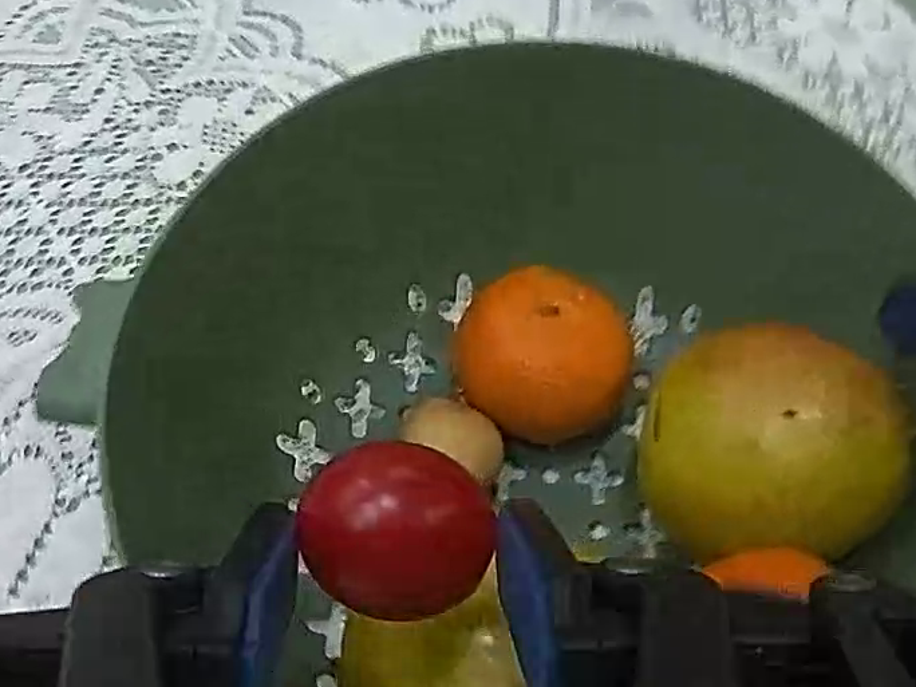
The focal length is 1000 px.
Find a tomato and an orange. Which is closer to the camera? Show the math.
Tomato: pixel (398, 532), depth ~ 14.8 cm
Orange: pixel (539, 344), depth ~ 24.9 cm
Comparison: 14.8 < 24.9
Closer to the camera: tomato
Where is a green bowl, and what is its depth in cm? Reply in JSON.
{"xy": [293, 308], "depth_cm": 25.9}
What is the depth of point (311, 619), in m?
0.241
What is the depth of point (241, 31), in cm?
37.4
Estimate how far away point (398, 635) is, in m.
0.192
